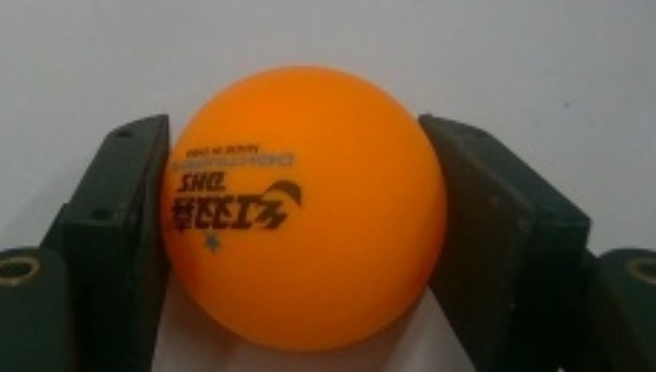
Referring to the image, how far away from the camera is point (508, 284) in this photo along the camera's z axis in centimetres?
7.9

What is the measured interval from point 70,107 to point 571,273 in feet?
0.297

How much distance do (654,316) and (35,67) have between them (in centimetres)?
11.1

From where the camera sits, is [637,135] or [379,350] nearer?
[379,350]

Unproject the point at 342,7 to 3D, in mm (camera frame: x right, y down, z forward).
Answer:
(3, -39, 137)

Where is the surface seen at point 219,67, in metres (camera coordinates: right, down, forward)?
(-0.022, -0.024, 0.125)

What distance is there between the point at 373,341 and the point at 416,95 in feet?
0.166

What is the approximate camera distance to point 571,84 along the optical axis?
0.134 m

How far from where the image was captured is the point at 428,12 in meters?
0.139

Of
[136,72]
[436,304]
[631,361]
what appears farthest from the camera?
[136,72]

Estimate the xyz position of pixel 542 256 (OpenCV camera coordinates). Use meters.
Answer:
(0.024, 0.008, 0.077)

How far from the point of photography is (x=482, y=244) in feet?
0.277

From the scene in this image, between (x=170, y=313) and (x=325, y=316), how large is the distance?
33 mm

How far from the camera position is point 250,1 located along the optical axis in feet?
0.440

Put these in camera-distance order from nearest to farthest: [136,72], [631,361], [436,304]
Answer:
[631,361] → [436,304] → [136,72]

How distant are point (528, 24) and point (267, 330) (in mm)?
97

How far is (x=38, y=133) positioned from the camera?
0.368ft

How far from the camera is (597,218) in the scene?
0.121 meters

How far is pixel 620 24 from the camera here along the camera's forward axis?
14.4 centimetres

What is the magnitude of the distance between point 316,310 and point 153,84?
0.218 ft

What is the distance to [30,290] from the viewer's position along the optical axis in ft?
0.214

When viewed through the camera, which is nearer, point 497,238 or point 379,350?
point 497,238

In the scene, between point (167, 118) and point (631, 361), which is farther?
point (167, 118)
